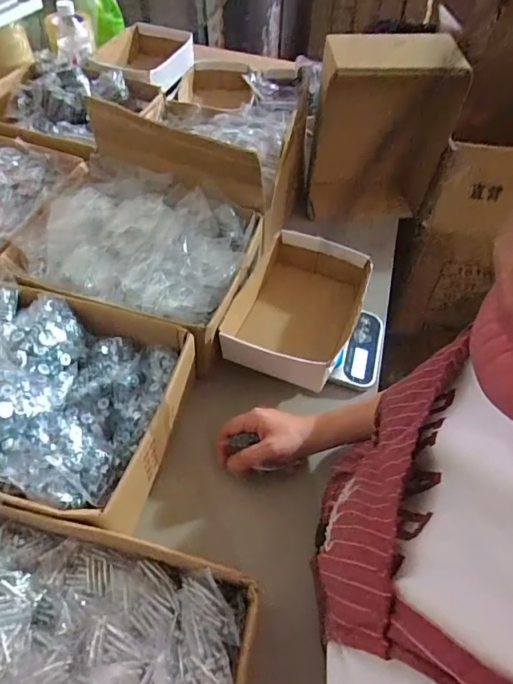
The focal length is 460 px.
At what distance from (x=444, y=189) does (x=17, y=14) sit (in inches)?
37.70

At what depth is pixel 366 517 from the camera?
302 millimetres

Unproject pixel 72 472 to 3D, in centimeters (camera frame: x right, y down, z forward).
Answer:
(-19.0, 13.4, 46.9)

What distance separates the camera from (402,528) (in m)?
0.26

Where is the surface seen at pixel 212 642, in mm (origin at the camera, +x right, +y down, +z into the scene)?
(-38, 265, 401)

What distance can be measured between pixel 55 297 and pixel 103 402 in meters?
0.15

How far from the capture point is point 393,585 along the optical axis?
0.760 feet

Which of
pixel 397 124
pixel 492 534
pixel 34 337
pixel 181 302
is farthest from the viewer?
pixel 397 124

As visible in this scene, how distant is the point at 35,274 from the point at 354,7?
2.08 metres

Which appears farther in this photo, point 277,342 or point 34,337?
point 277,342

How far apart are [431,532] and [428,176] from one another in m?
0.77

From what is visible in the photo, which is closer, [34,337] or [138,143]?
[34,337]

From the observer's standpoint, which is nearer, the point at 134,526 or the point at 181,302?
the point at 134,526

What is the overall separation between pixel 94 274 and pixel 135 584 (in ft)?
1.30

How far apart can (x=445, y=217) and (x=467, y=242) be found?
8.9 cm

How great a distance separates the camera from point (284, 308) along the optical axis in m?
0.72

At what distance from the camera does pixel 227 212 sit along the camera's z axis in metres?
0.68

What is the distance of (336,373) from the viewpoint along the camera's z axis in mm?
663

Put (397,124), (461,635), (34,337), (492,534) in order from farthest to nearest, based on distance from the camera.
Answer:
(397,124), (34,337), (492,534), (461,635)

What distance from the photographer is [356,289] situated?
75.2cm

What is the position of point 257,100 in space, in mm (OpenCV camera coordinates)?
(2, -573, 1082)

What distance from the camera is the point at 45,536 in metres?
0.48

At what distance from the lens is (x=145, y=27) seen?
3.609ft
